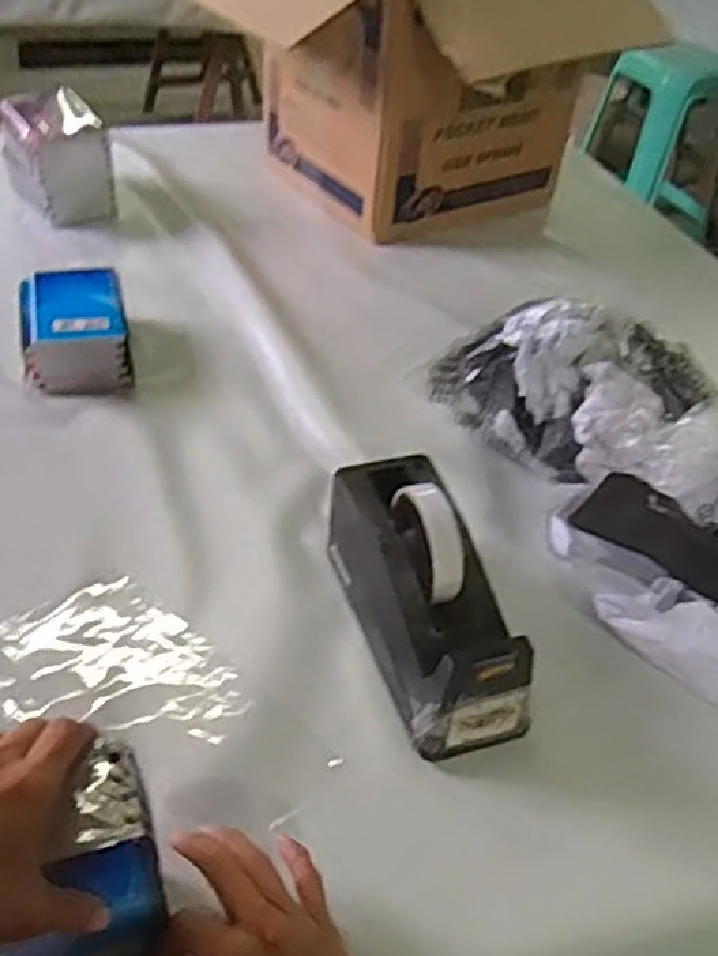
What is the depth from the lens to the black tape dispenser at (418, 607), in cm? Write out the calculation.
Edge pixels: (364, 462), (494, 745)
True size across the view: about 21.6 cm
Size in pixels = sqrt((494 - 364)^2 + (745 - 462)^2) = 311 px
Focal length: about 860 px
Distance from the camera = focal length * true size / size in pixels = 860 * 21.6 / 311 = 59.7 cm
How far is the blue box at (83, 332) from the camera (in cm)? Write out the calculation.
Edge pixels: (74, 269), (74, 398)
True size across the view: about 12.7 cm
Size in pixels = 398 - 269 = 129 px
Distance from the camera = focal length * true size / size in pixels = 860 * 12.7 / 129 = 84.7 cm
